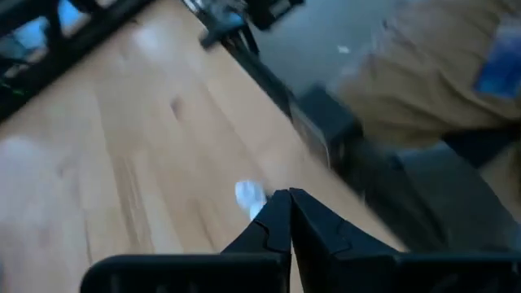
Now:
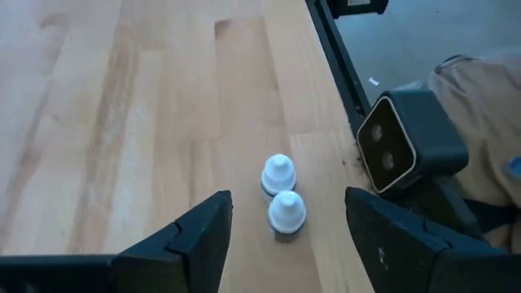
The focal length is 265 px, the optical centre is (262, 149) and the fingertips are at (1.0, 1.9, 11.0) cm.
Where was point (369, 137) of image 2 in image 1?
[304, 135]
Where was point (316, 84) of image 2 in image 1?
[261, 111]
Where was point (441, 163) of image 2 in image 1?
[344, 134]
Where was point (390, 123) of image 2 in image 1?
[304, 123]
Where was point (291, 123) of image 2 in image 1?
[253, 148]
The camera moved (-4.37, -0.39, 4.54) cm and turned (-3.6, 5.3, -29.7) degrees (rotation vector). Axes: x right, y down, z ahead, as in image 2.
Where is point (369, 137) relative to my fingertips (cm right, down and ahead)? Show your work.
Same point in image 1: (304, 135)
Lens distortion: small
Corrected for the turn = (304, 135) rotated by (3.6, -5.3, 29.7) degrees = (286, 136)
Shift in x = 286 - 369 = -83 px
Pixels from centre = 286 - 262 = 24 px
Depth = (focal length * move right - pixels from centre * move ahead) / shift = (265 * (-4.37) - 24 * 4.54) / (-83) = (-1158.05 - 108.96) / (-83) = -1267.01 / (-83) = 15.3 cm
Right of the camera = (x - centre x) * depth / focal length = (369 - 262) * 15.3 / 265 = 6.2 cm
Down from the camera = (y - centre y) * depth / focal length = (137 - 149) * 15.3 / 265 = -0.7 cm
From the fingertips = (right, down, depth) - fingertips = (6.2, -0.7, 15.3) - (1.0, 1.9, 11.0) = (5.2, -2.6, 4.3) cm
Would the fingertips close on that exact spot? no
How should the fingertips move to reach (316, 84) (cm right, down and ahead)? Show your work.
Same point in image 1: (261, 111)
Lens distortion: small
Corrected for the turn = (261, 111) rotated by (3.6, -5.3, 29.7) degrees = (261, 93)
Shift in x = 261 - 316 = -55 px
Pixels from centre = 261 - 262 = -1 px
Depth = (focal length * move right - pixels from centre * move ahead) / shift = (265 * (-4.37) - (-1) * 4.54) / (-55) = (-1158.05 - (-4.54)) / (-55) = -1153.51 / (-55) = 21.0 cm
Right of the camera = (x - centre x) * depth / focal length = (316 - 262) * 21.0 / 265 = 4.3 cm
Down from the camera = (y - centre y) * depth / focal length = (84 - 149) * 21.0 / 265 = -5.2 cm
From the fingertips = (right, down, depth) - fingertips = (4.3, -5.2, 21.0) - (1.0, 1.9, 11.0) = (3.3, -7.1, 10.0) cm
Would the fingertips close on that exact spot? no
